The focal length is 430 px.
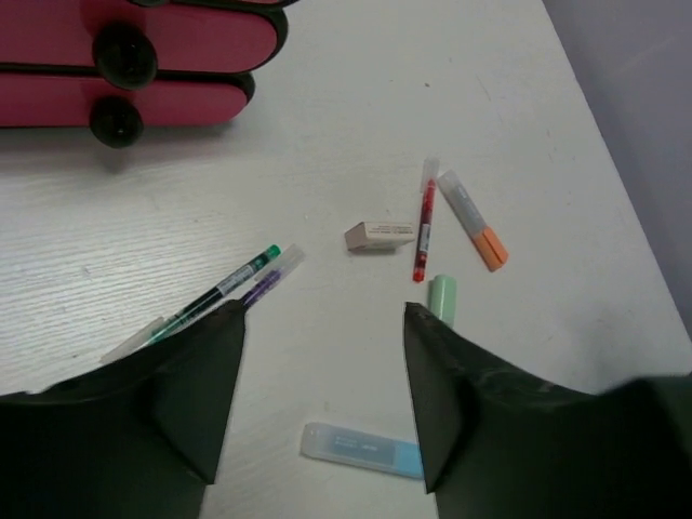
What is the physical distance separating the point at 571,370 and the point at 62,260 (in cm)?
51.4

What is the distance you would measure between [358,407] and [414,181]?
0.23 metres

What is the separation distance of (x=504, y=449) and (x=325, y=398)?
0.908 feet

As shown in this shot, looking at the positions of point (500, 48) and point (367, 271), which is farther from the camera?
point (500, 48)

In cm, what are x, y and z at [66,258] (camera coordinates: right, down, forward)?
(-16.8, -0.3, 26.0)

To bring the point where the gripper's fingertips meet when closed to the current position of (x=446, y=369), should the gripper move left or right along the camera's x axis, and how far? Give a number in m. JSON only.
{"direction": "right", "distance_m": 0.029}

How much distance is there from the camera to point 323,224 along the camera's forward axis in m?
0.37

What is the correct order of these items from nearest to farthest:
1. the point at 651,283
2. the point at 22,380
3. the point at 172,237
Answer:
the point at 22,380
the point at 172,237
the point at 651,283

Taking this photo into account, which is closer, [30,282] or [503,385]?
[503,385]

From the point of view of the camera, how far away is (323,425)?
0.31m

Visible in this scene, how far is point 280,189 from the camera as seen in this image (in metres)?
0.35

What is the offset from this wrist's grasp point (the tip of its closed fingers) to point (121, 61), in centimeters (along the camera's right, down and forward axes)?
(-10.2, -11.7, 5.9)

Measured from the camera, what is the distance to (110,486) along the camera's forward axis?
2.72 inches

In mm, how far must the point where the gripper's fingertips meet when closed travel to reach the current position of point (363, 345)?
213

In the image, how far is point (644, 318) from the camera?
612 millimetres

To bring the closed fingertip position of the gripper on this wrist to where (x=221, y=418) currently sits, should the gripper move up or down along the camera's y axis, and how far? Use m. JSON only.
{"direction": "down", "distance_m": 0.029}

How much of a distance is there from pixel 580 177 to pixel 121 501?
69.9 centimetres

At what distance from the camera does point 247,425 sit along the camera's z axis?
28.9cm

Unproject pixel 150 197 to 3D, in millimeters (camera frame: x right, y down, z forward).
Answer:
(-131, -47, 297)

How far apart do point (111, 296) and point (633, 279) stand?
2.238ft

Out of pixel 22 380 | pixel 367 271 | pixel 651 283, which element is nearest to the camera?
pixel 22 380

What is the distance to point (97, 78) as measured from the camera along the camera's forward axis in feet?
0.78

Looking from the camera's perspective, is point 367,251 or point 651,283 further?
point 651,283

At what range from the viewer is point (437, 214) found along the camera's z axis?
0.44 m

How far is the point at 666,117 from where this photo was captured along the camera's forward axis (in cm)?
66.3

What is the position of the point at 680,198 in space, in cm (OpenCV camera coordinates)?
(54.7, -10.4, 67.0)

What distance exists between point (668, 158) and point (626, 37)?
0.21 metres
